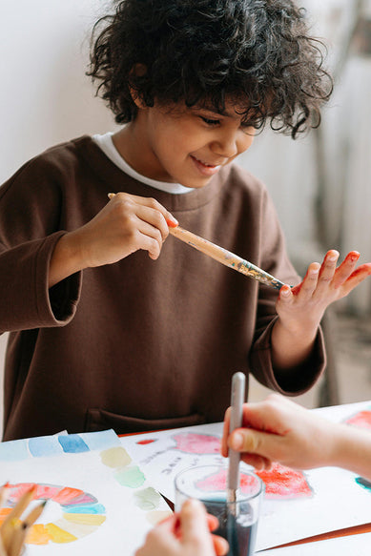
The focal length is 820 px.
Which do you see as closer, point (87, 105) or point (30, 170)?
point (30, 170)

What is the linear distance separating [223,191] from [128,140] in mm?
165

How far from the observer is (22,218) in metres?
1.08

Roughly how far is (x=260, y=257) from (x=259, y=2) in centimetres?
36

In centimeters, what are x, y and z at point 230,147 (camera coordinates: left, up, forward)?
(-5, 16, 101)

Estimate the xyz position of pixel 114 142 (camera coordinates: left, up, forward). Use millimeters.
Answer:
(99, 191, 1155)

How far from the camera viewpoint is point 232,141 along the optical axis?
101 cm

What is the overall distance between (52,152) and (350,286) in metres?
0.44

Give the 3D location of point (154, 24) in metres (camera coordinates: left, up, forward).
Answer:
(0.04, 0.32, 1.03)

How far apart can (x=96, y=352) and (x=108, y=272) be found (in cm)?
11

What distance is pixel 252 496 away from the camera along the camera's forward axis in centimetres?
70

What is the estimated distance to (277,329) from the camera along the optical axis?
1099mm

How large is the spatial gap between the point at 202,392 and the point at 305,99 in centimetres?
43

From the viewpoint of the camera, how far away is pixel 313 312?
1030 millimetres

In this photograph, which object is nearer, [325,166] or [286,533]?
[286,533]

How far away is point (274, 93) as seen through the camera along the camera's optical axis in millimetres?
1017

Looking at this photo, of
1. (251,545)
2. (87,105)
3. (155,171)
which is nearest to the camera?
(251,545)

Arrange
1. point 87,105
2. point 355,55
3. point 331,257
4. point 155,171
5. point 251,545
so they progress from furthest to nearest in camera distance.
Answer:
point 355,55 > point 87,105 > point 155,171 > point 331,257 > point 251,545

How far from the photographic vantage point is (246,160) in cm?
275

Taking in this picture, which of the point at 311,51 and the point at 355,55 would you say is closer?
the point at 311,51

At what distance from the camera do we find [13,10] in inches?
85.9

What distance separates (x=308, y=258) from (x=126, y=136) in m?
1.88

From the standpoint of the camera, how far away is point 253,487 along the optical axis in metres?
0.72
